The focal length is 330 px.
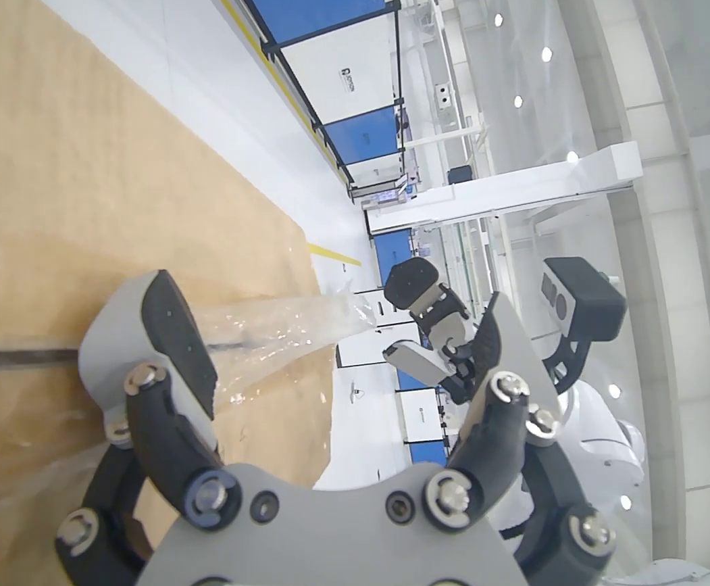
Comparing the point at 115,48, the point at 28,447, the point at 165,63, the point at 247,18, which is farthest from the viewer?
the point at 247,18

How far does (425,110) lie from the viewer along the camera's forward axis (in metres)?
5.535

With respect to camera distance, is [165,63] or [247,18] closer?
[165,63]

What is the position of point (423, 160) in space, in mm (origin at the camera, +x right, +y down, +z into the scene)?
(1275, -2455, 5948)

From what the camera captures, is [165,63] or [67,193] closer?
[67,193]

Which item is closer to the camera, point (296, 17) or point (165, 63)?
point (165, 63)

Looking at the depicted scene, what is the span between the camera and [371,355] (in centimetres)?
309.2

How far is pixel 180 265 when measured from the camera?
13.4 cm

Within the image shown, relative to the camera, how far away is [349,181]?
5.159 metres

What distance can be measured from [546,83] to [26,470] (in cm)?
661.2

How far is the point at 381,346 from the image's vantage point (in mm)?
3063

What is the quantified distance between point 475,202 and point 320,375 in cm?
558.5

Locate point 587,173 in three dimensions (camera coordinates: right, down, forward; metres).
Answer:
(3.164, -1.629, 4.403)

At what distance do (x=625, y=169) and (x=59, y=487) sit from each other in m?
5.524

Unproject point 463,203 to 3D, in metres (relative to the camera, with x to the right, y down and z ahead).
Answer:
(1.786, -1.471, 5.364)

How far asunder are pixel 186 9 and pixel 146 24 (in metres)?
0.439

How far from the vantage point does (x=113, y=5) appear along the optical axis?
3.226 ft

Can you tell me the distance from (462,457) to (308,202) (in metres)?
3.171

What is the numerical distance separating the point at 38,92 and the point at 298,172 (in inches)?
118.17

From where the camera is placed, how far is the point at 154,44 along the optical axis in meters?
1.185

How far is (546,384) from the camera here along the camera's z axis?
0.090 m

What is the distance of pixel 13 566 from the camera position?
0.211 feet

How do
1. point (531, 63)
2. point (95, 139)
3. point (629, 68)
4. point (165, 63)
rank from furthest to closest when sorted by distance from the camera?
point (531, 63), point (629, 68), point (165, 63), point (95, 139)
